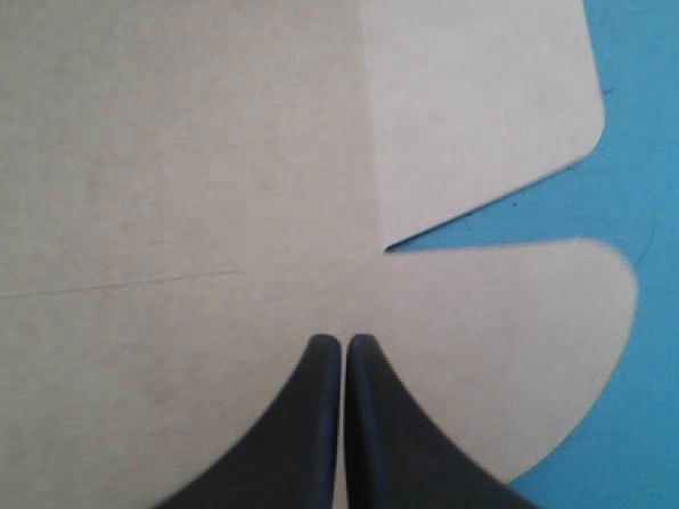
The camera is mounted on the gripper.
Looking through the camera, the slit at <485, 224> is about 234 millimeters away.
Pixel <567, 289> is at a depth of 227 millimeters.
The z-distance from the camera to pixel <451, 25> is 248 millimeters.
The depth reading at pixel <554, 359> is 224 millimeters.
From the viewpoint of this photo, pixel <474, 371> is 226 millimeters away.
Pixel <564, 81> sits 240 millimeters from the camera.
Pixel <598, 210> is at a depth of 231 millimeters.
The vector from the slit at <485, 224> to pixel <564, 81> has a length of 71 millimeters.
